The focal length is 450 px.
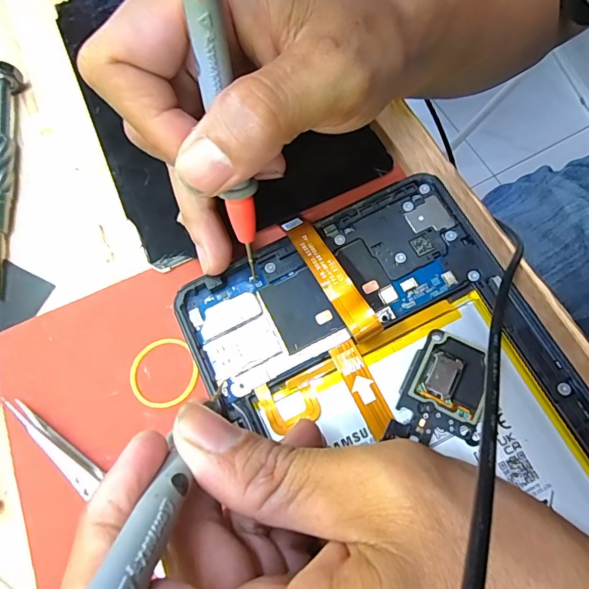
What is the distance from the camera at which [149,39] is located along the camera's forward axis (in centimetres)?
12.6

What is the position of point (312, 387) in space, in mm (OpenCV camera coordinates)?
(7, 35, 170)

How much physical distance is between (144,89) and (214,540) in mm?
126

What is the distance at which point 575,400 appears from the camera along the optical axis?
0.157 meters

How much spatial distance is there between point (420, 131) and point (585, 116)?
1.120 meters

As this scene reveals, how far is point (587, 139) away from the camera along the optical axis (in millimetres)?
1060

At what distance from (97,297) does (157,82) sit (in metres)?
0.101

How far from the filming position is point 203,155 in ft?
0.438

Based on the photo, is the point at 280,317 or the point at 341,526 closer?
the point at 341,526

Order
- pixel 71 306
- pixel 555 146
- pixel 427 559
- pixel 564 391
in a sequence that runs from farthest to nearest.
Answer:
pixel 555 146 → pixel 71 306 → pixel 564 391 → pixel 427 559

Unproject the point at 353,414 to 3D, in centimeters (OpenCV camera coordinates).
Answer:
(2.2, 4.4, 16.5)

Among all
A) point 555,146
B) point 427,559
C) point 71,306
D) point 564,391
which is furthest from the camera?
point 555,146

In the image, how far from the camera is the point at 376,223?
7.42 inches

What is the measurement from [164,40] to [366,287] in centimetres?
10.8

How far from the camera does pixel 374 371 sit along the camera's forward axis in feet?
0.552

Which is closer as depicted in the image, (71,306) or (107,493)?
(107,493)

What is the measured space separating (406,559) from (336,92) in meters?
0.121

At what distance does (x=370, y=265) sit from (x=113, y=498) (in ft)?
0.400

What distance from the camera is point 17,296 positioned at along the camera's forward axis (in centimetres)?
20.9

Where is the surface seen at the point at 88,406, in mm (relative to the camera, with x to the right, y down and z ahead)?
(-81, 44, 181)

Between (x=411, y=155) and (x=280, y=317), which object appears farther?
(x=411, y=155)

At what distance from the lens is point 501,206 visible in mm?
354

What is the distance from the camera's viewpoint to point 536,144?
1050 mm
